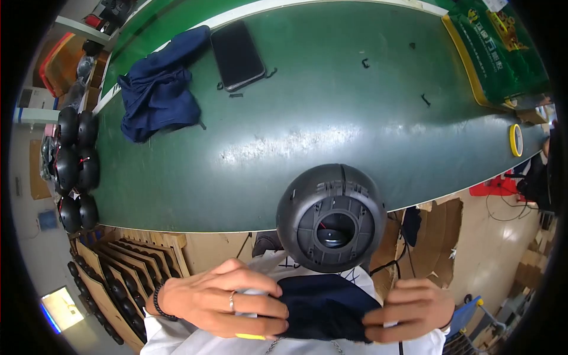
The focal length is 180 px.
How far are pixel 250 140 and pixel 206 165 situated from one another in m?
0.087

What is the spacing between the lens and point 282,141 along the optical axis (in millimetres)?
259

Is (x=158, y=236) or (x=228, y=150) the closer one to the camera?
(x=228, y=150)

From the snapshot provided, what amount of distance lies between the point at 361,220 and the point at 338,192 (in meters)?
0.039

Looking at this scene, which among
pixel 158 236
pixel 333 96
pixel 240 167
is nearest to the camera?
pixel 333 96

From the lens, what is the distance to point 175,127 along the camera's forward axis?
0.285 metres

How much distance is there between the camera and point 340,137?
247 mm

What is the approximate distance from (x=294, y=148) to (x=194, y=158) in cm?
17.1

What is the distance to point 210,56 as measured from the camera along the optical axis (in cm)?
26.0

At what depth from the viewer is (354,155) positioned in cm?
24.5

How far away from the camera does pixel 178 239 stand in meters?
1.126

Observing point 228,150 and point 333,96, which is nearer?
point 333,96

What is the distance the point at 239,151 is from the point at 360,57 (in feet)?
0.804

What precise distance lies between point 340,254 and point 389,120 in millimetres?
201

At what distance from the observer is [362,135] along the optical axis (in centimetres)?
24.2

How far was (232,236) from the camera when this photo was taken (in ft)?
3.742

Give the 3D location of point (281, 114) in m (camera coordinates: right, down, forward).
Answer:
(-0.007, -0.082, 0.257)

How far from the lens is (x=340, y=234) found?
0.204 metres

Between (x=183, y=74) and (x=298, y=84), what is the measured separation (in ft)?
0.707

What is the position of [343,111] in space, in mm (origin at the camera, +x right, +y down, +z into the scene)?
(82, -85, 244)

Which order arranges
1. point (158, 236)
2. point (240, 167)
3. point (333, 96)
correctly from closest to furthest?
point (333, 96)
point (240, 167)
point (158, 236)

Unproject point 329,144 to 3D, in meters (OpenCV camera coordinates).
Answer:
(0.061, -0.037, 0.250)

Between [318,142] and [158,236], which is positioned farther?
[158,236]
